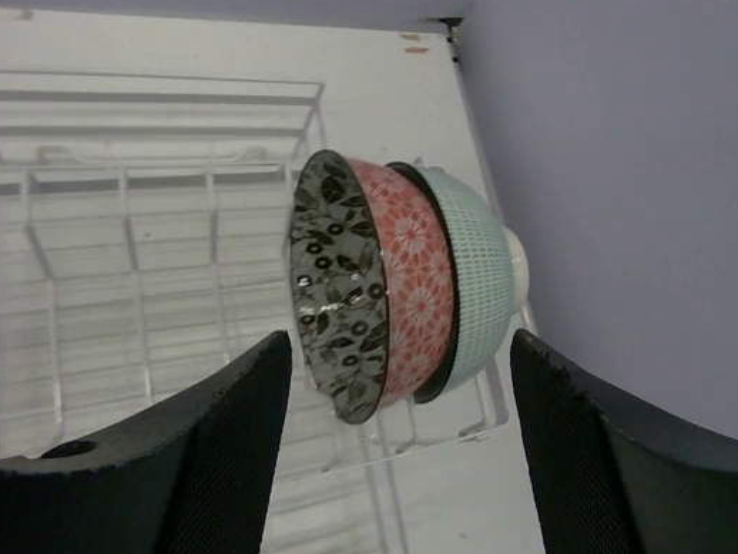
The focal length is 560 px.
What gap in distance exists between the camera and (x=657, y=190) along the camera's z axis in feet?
1.56

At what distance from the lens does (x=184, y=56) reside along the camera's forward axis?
1.897 feet

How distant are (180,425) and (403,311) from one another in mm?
127

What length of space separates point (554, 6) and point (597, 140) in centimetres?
15.6

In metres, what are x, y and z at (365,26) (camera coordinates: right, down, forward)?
(-0.004, -0.307, 0.676)

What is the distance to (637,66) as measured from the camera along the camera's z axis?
478 millimetres

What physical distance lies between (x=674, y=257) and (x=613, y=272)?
0.233 ft

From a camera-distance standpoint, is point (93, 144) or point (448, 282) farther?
point (93, 144)

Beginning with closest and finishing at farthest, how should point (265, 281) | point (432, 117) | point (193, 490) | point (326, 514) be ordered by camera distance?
point (193, 490), point (326, 514), point (265, 281), point (432, 117)

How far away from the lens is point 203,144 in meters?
0.56

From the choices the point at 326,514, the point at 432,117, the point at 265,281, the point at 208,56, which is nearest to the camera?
the point at 326,514

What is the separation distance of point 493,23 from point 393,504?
553 mm

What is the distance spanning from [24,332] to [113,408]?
92 mm

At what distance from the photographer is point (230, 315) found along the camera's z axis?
1.689 feet

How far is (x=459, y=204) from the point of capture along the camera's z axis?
23.1cm

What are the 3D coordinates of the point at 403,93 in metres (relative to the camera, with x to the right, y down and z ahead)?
(0.041, -0.214, 0.646)

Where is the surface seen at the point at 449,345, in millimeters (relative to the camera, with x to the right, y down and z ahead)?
(32, 27, 224)

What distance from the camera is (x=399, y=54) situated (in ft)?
2.17

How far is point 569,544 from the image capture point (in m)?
0.10

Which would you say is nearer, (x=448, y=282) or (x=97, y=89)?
(x=448, y=282)

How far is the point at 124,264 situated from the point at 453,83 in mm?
425

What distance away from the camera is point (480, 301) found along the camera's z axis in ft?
0.74

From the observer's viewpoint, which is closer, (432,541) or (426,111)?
(432,541)
